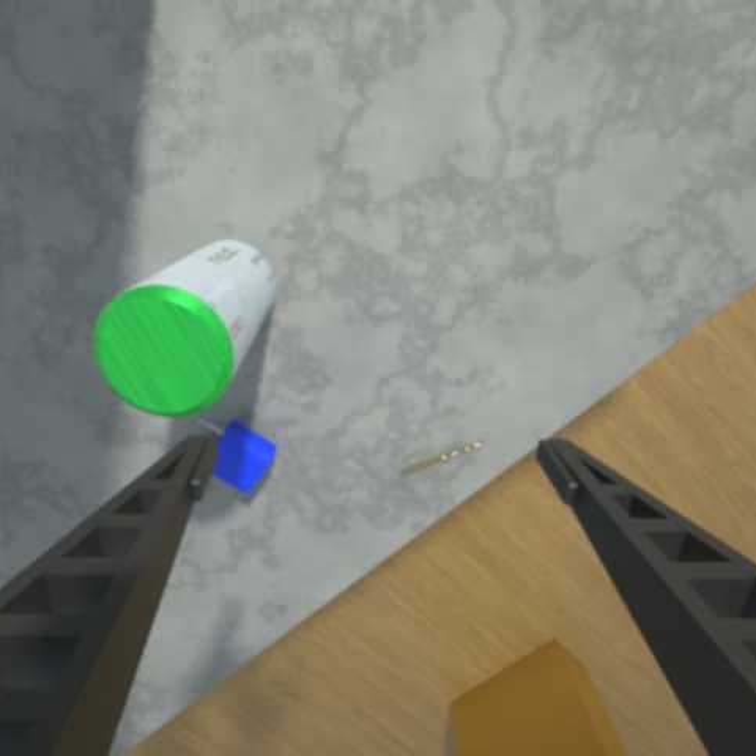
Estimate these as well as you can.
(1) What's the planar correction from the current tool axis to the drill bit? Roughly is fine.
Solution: 0.06 meters to the right, then 0.14 meters down
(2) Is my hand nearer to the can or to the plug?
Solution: the can
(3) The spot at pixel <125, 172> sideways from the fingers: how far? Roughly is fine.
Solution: 0.13 meters to the left
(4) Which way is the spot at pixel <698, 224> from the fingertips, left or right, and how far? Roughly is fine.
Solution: 0.20 meters to the right
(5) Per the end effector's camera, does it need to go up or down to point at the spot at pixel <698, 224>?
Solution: up
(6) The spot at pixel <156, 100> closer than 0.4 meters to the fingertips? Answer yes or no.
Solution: yes
